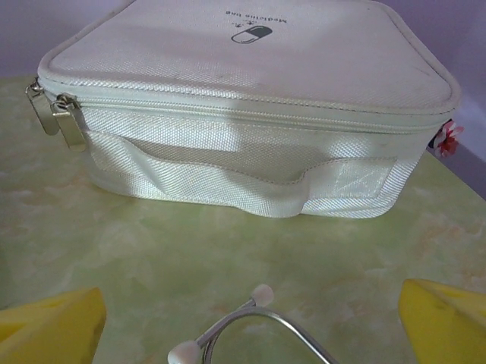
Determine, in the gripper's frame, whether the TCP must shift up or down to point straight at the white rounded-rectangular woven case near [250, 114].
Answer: up
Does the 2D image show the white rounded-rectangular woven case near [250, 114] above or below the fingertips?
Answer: above
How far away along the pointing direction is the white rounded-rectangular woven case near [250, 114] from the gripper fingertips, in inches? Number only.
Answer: 3.5
